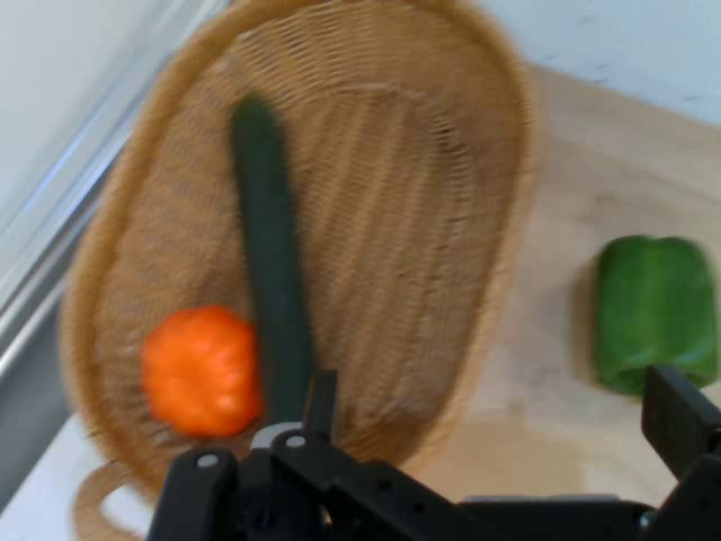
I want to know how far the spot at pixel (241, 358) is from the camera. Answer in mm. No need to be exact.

405

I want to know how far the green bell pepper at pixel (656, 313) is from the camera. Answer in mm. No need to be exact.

349

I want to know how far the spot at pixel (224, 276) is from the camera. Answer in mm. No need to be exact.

486

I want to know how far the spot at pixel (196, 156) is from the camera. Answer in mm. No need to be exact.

493

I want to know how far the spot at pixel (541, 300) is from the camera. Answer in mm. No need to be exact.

427

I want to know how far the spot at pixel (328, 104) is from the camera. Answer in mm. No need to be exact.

507

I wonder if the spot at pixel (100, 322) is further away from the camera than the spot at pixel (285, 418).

Yes

